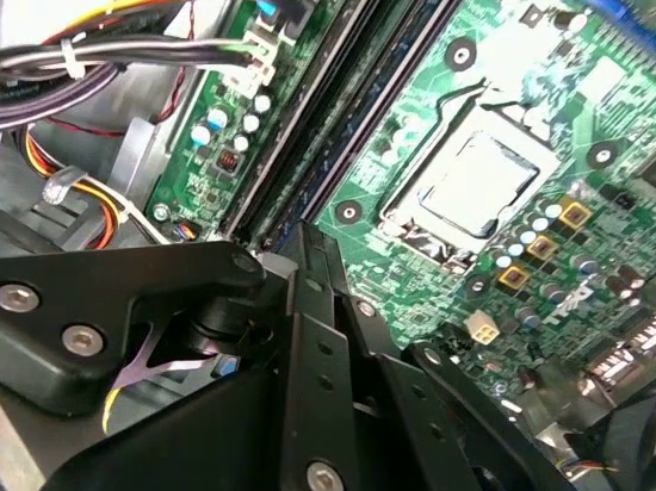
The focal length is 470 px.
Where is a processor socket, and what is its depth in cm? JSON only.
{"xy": [481, 166], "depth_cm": 19.4}
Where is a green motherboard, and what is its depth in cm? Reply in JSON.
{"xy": [492, 213], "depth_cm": 20.4}
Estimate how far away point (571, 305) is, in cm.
23.3
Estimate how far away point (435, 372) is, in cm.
11.6
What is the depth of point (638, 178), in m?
0.20
